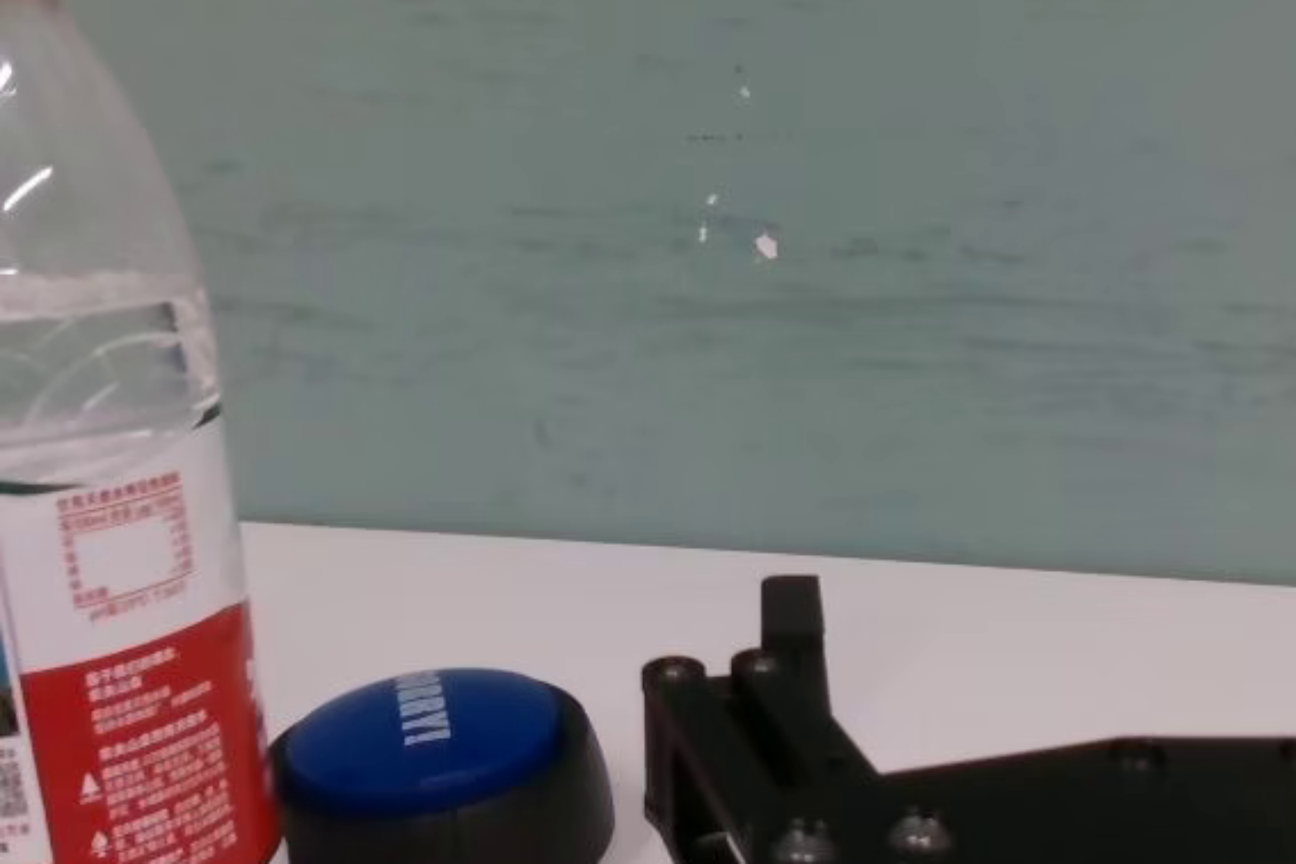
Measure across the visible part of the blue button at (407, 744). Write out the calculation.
Real size ≈ 6.3 cm
Edge pixels: (286, 758), (558, 727)
Size in the image = sqrt((558 - 286)^2 + (758 - 727)^2) = 274 px
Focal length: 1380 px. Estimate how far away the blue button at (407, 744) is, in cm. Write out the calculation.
Distance = focal length * real size / size in the image = 1380 * 6.3 / 274 = 31.7 cm
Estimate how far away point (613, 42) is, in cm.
52.8
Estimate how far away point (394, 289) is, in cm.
58.7
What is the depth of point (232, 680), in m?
0.262
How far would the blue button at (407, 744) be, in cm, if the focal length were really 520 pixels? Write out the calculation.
Distance = focal length * real size / size in the image = 520 * 6.3 / 274 = 12.0 cm
